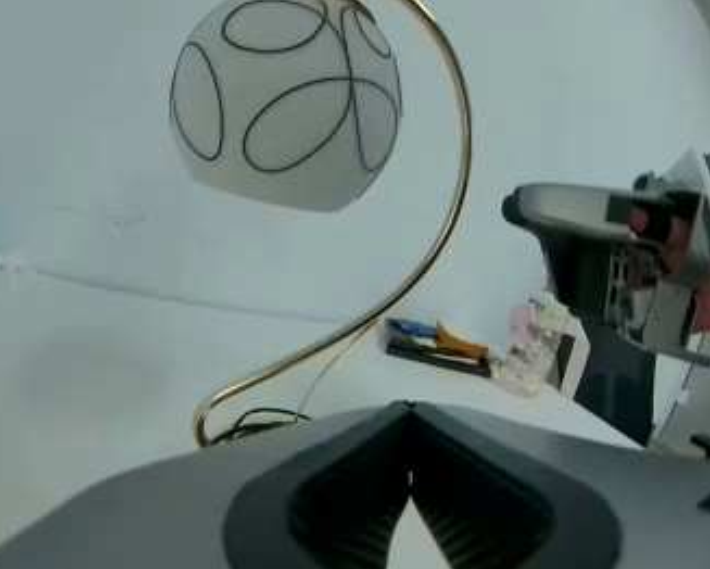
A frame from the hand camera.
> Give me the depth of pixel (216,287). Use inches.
23.6 inches
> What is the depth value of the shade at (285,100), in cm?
12.4 centimetres
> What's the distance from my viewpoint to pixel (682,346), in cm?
16.8 centimetres
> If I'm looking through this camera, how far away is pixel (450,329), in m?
0.786 metres
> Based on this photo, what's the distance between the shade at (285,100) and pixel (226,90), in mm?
27 millimetres
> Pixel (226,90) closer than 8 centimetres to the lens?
no
